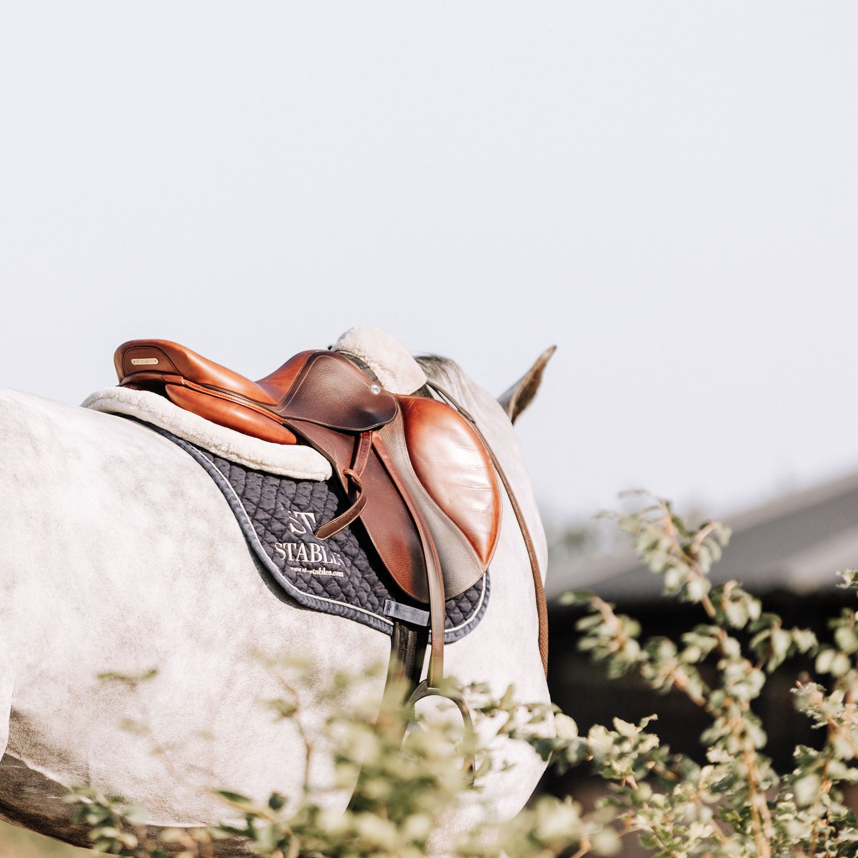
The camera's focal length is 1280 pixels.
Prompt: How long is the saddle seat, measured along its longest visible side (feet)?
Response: 1.5 feet.

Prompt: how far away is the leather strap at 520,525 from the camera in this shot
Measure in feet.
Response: 7.9 feet.

